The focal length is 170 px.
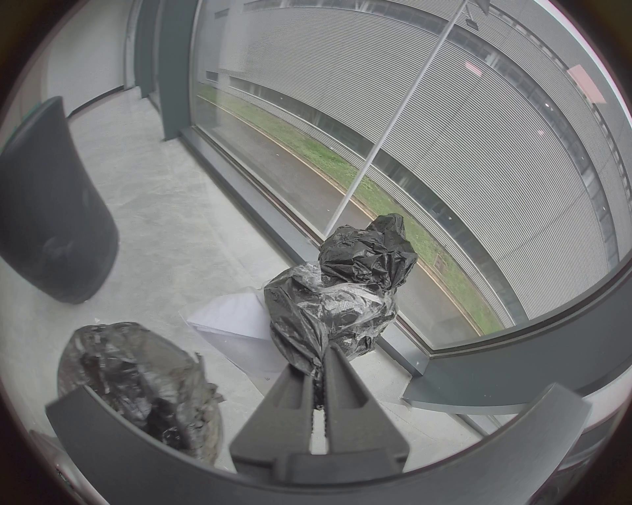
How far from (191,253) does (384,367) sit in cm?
61.8

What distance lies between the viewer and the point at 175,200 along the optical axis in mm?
454

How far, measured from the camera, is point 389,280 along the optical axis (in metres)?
0.093

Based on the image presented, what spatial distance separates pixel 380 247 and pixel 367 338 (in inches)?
2.10

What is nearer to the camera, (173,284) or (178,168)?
(173,284)

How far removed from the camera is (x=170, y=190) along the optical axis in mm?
463

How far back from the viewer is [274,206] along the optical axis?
512 mm

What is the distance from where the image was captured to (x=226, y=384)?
0.283m

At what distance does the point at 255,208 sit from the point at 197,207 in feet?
0.643

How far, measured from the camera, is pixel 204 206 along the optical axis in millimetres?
480

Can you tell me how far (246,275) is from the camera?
0.422m

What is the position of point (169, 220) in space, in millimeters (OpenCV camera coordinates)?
(-442, -98, 416)

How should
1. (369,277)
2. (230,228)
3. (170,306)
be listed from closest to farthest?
(369,277)
(170,306)
(230,228)

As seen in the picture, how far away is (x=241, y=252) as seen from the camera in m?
0.448

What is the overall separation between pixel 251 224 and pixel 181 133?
2.203ft

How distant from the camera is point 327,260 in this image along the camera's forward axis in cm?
10.2

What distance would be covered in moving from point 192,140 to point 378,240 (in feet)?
2.946

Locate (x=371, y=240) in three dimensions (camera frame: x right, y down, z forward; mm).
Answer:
(36, -8, 106)

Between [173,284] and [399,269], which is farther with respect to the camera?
[173,284]

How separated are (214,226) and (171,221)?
0.468 feet

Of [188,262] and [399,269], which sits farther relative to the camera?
[188,262]

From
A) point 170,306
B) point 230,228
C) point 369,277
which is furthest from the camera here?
point 230,228

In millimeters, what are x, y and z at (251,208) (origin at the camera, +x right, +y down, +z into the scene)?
(-196, -137, 496)
